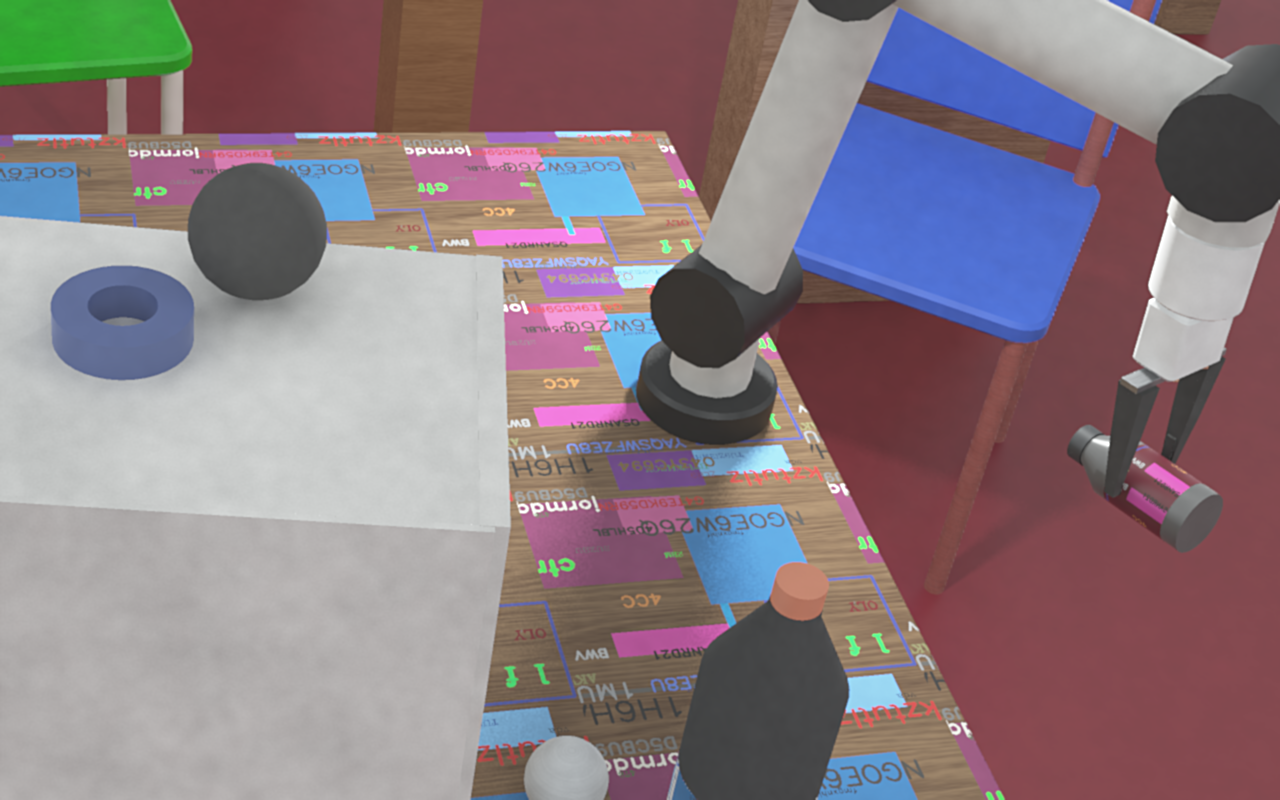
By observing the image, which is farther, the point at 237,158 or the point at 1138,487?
the point at 237,158

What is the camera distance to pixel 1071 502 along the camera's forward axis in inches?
112.46

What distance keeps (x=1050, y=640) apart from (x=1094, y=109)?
1400 millimetres

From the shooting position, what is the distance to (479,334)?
0.96 metres

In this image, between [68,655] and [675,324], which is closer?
[68,655]

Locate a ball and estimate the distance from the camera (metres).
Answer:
(257, 231), 0.906 metres

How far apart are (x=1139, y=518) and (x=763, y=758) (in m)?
0.49

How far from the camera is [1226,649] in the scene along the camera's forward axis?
8.708 feet

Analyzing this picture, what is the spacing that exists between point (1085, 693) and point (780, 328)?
82.6 centimetres

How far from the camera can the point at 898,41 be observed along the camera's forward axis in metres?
2.66

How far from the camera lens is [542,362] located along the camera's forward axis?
5.600 feet

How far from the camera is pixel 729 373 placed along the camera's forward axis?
1.63 meters

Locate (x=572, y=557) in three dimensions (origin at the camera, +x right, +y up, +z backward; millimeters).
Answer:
(-53, -123, -1516)

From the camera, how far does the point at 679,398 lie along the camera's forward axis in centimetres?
163.8

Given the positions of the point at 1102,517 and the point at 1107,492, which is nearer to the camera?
the point at 1107,492

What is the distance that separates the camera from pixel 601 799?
129.3 centimetres

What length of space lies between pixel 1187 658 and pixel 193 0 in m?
2.18

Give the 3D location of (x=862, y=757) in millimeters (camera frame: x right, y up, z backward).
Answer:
(161, -258, -1396)
